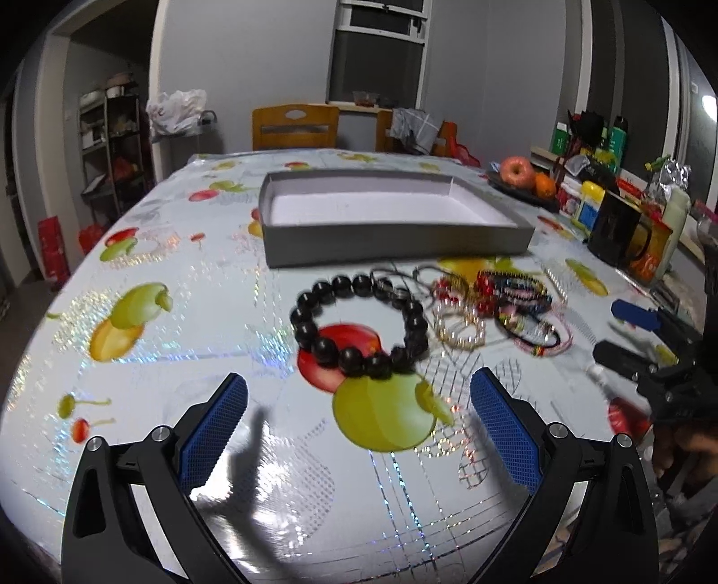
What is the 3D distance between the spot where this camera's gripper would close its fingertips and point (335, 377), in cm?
1.9

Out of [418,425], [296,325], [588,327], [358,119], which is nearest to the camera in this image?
[418,425]

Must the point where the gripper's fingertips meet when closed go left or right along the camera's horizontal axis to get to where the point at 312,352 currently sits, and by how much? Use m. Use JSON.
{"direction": "left", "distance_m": 0.025}

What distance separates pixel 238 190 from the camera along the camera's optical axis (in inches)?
14.82

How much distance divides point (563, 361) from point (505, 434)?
12.9 cm

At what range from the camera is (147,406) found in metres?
0.108

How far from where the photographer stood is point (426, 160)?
2.338 feet

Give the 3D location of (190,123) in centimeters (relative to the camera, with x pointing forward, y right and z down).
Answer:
(85.3, -72.8, -75.0)

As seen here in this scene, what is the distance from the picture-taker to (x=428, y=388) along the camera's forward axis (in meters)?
0.141

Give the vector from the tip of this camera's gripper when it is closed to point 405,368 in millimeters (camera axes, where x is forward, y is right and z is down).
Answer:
(19, 26, 5)

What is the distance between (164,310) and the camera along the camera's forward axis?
166 mm

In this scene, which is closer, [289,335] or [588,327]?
[289,335]

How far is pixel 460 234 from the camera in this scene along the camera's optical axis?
9.65 inches

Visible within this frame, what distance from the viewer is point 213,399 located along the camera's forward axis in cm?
8.5

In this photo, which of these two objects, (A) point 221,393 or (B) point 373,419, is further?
(B) point 373,419

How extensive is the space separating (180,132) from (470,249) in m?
1.266

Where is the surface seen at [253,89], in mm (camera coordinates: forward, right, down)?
(1007, -525, -1024)

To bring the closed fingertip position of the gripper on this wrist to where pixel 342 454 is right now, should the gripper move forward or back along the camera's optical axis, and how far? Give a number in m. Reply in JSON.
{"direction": "back", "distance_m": 0.021}

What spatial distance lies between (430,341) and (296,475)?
0.112 metres

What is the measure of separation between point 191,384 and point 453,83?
1741 mm

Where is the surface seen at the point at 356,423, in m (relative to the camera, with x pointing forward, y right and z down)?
(0.123, -0.001, 0.060)

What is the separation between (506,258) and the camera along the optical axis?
0.279 meters

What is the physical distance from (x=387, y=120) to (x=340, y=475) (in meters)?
1.404

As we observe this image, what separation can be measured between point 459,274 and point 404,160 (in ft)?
1.801

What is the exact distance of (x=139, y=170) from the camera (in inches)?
72.66

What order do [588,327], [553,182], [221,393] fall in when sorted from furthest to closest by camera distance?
[553,182], [588,327], [221,393]

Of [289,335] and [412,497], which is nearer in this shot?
[412,497]
